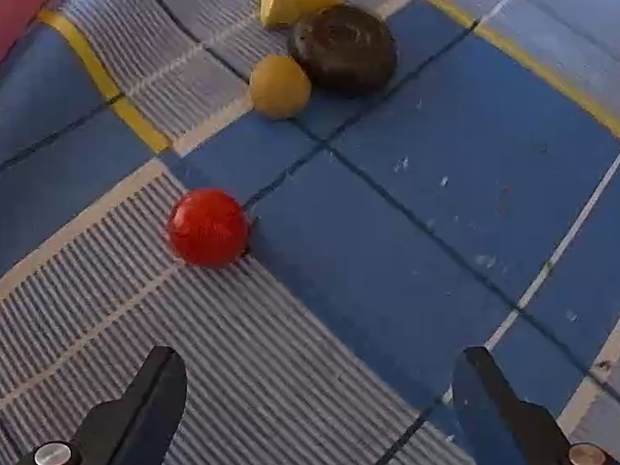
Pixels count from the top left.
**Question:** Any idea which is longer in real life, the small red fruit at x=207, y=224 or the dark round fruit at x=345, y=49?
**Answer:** the dark round fruit

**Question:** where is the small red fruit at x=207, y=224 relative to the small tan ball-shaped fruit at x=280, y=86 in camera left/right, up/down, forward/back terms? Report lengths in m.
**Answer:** 0.020 meters to the left, 0.052 meters down, 0.033 meters back

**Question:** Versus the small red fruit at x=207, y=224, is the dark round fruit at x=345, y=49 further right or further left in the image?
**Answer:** right

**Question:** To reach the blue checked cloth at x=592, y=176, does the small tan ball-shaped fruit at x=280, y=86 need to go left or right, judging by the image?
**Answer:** right

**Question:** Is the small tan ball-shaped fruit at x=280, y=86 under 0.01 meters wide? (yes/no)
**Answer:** no

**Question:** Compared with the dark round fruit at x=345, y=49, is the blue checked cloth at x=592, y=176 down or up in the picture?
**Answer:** down

